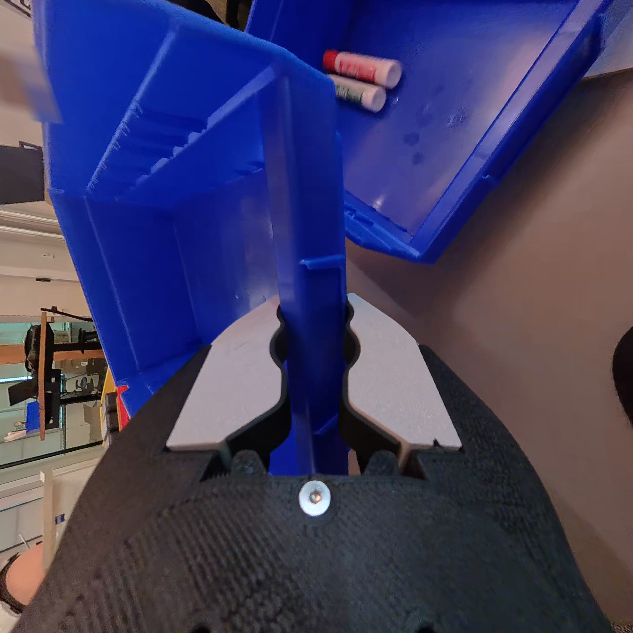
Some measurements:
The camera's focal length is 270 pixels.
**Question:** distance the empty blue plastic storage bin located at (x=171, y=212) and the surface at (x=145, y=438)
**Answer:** 11 in.

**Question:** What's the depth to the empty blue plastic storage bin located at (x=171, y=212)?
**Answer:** 11 in.

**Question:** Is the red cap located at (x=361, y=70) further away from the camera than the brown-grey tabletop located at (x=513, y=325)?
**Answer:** Yep.

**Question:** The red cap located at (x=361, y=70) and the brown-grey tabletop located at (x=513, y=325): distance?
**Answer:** 12 in.

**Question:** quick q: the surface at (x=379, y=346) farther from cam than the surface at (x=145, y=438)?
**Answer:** Yep.

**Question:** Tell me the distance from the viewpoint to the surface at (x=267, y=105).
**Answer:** 4 in.

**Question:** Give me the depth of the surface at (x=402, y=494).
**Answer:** 2 in.

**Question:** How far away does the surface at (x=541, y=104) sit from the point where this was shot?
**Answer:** 6 in.

